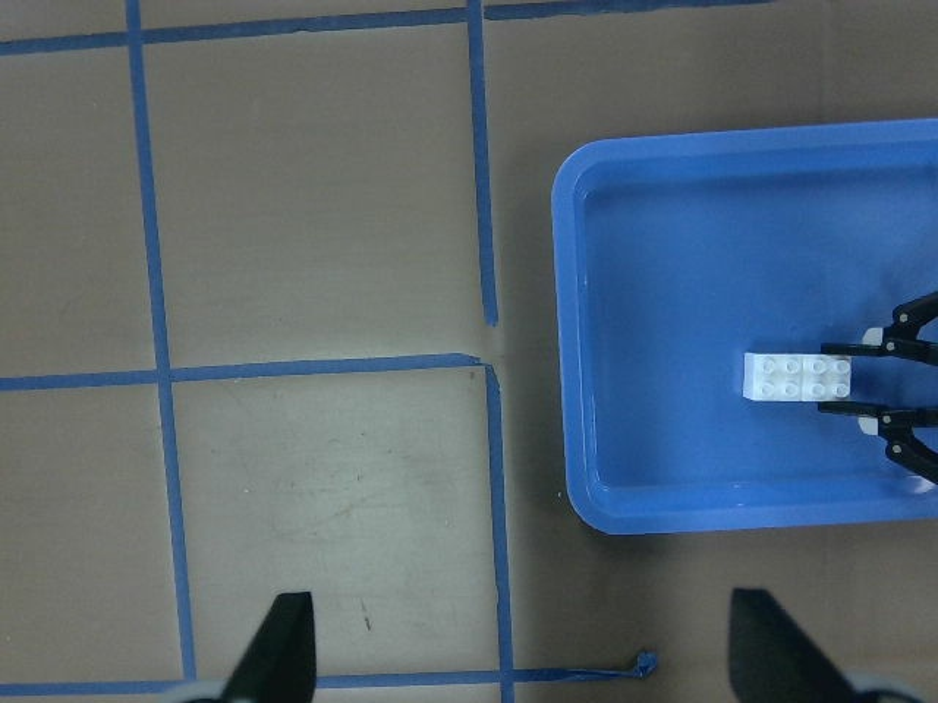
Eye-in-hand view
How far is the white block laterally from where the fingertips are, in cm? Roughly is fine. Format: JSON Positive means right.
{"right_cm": 19}
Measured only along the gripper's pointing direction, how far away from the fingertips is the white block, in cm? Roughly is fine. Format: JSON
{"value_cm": 31}
